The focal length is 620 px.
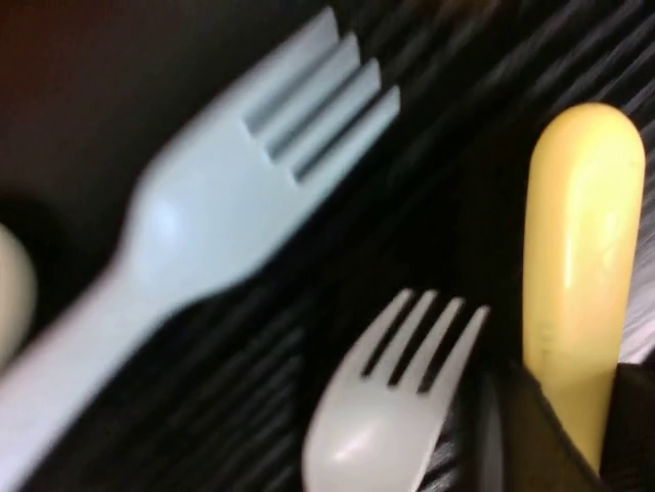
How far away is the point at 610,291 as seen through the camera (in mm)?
106

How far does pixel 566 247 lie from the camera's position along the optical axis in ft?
0.344

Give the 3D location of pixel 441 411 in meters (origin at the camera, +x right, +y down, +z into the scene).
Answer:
(0.025, 0.034, 0.133)

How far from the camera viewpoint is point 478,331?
13.3 centimetres

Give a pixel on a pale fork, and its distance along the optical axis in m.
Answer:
(384,420), 0.132 m

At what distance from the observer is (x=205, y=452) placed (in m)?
0.141

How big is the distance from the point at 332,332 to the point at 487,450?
0.146 feet

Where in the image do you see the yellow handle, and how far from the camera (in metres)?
(581, 246), 0.104 metres

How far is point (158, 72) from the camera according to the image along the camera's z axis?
13.4 cm

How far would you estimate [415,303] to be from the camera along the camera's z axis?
0.136m

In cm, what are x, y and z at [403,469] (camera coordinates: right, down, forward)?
(1.7, 4.6, 13.3)

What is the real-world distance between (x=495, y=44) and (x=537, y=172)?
0.113 feet

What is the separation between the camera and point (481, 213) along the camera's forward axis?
0.438 ft

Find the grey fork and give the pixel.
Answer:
(204, 224)

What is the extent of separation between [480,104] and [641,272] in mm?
50

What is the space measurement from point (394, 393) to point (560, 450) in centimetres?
5.3

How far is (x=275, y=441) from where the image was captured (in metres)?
0.141
